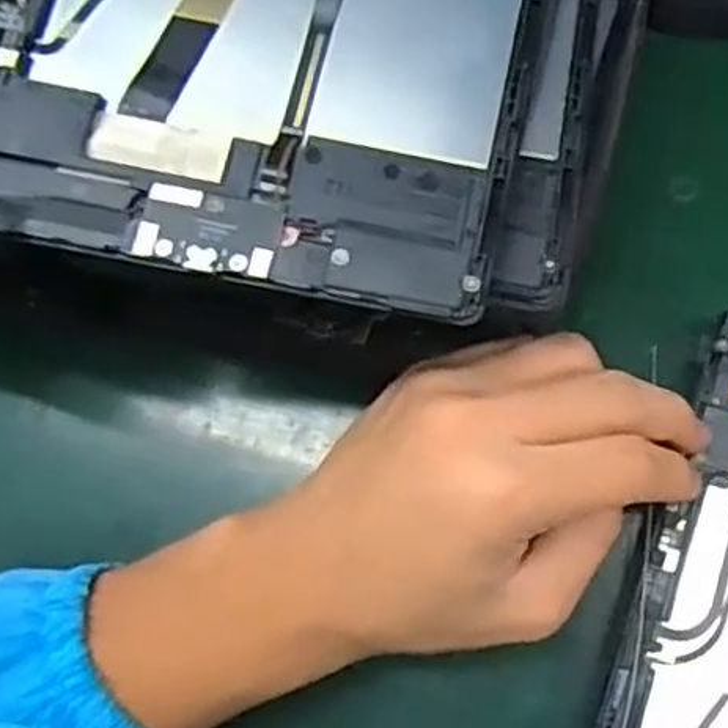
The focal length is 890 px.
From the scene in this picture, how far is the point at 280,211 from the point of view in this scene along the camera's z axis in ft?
0.824

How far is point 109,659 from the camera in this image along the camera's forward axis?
295 millimetres

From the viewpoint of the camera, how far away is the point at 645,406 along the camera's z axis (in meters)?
0.270

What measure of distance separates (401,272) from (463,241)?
19 mm

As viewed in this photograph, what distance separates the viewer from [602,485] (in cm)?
25.9

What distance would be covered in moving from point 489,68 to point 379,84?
1.27 inches

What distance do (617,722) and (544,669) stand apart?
37mm

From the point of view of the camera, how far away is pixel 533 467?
255 mm

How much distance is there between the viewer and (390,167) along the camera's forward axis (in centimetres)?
25.0

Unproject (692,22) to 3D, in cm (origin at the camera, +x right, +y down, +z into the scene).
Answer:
(13.8, -14.3, 35.0)

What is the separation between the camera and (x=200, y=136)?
26.2 cm

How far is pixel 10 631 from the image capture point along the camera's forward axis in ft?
0.995

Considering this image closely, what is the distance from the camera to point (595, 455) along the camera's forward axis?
0.258 meters

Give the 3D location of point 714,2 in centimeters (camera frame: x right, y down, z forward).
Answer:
(14.8, -15.3, 35.0)

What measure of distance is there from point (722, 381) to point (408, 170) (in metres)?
0.145

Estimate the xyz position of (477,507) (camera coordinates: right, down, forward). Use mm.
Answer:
(35, 41, 257)
